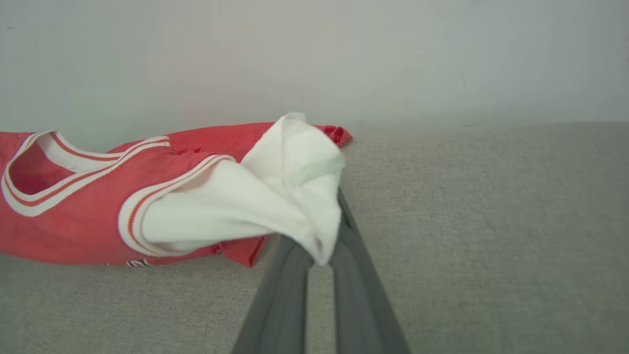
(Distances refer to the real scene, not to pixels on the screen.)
[INFO] point (x=61, y=49) ↔ point (x=371, y=233) distance: 50 cm
[INFO] dist point (x=439, y=115) to the pale wall at (x=351, y=50): 17 cm
[INFO] straight-line distance point (x=52, y=277) to point (x=328, y=46): 37 cm
[INFO] the pale wall at (x=351, y=50) camera range: 33 cm
[INFO] point (x=52, y=277) depth from viewpoint: 21 cm
